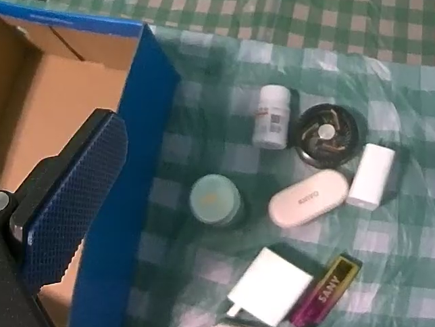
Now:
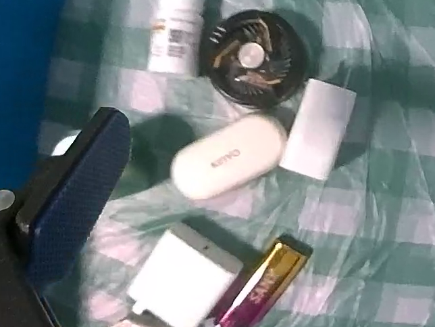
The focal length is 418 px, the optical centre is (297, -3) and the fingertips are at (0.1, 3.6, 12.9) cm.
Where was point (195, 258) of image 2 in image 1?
[284, 268]
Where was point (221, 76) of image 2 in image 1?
[305, 146]
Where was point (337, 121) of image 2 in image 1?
[384, 173]
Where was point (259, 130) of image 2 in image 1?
[331, 179]
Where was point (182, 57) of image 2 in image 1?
[279, 133]
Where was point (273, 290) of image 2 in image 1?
[334, 293]
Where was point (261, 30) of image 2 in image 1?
[333, 116]
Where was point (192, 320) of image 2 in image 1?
[276, 318]
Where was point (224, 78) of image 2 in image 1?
[306, 146]
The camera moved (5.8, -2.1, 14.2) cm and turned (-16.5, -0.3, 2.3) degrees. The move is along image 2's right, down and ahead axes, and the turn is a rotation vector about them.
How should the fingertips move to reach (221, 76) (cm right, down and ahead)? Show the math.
Match in image 1: (305, 146)
Lens distortion: small
Without the rotation = (305, 146) rotated by (16.5, 0.3, -2.3) degrees = (310, 19)
Shift in x = 310 - 221 = 89 px
Pixels from centre = 310 - 297 = 13 px
Depth = (focal length * move right - pixels from centre * move ahead) / shift = (418 * 5.8 - 13 * 14.2) / 89 = (2424.4 - 184.6) / 89 = 2239.8 / 89 = 25.2 cm
Right of the camera: about -4.7 cm
Down from the camera: about 4.9 cm
From the fingertips = (right, down, depth) - fingertips = (-4.7, 4.9, 25.2) - (0.1, 3.6, 12.9) = (-4.8, 1.3, 12.3) cm
Is that point where the fingertips would close? no
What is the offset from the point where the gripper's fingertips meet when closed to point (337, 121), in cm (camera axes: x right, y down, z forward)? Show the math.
Match in image 1: (384, 173)
Lens distortion: too large to triangulate
Estimated depth: about 21.0 cm
Right of the camera: about 2.1 cm
Down from the camera: about 6.4 cm
From the fingertips = (right, down, depth) - fingertips = (2.1, 6.4, 21.0) - (0.1, 3.6, 12.9) = (2.0, 2.8, 8.1) cm
Is that point where the fingertips would close? no
